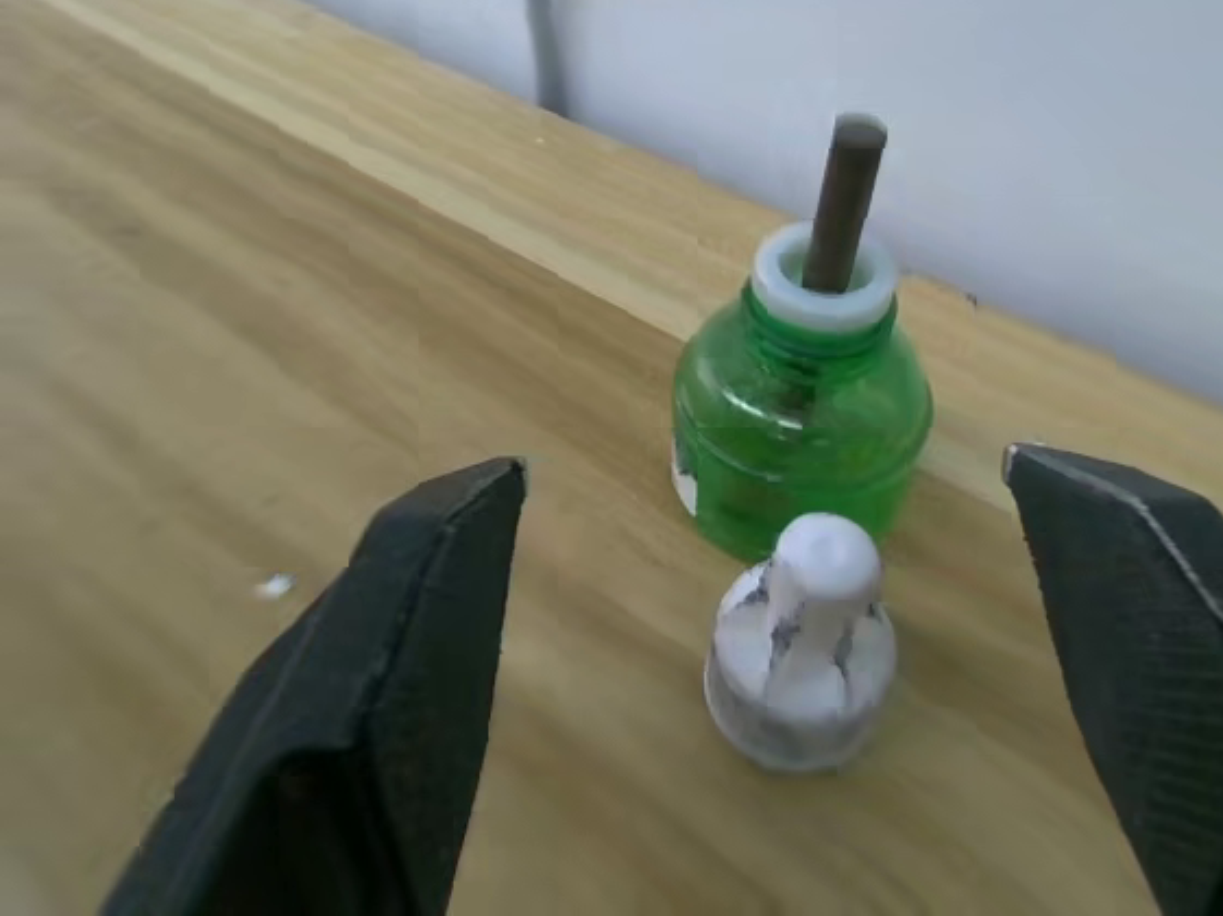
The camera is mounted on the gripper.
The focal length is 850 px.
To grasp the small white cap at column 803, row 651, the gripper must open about 2.6 cm.
